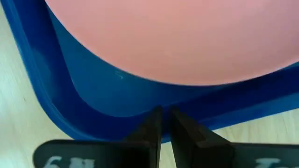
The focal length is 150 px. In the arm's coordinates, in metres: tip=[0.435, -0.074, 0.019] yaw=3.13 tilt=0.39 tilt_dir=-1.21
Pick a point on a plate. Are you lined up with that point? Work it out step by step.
Plate: at (187, 38)
Spot straight below the gripper: (166, 108)
Error right in the image: about 0.016 m
Error up in the image: about 0.055 m
Image right, in the arm's axes = (cos(yaw), sin(yaw)) = (cos(3.13), sin(3.13)) = (-1.000, 0.012)
Image up, in the arm's axes = (-sin(yaw), cos(yaw)) = (-0.012, -1.000)
Move = error right * image right + error up * image up = 0.016 * (-1.000, 0.012) + 0.055 * (-0.012, -1.000) = (-0.017, -0.055) m
Goal = tip + move = (0.435, -0.074) + (-0.017, -0.055) = (0.418, -0.129) m
Distance to move = sqrt((-0.017)^2 + (-0.055)^2) = 0.058 m
Lined up (within 0.02 m)? 0.058 >= 0.02, so no
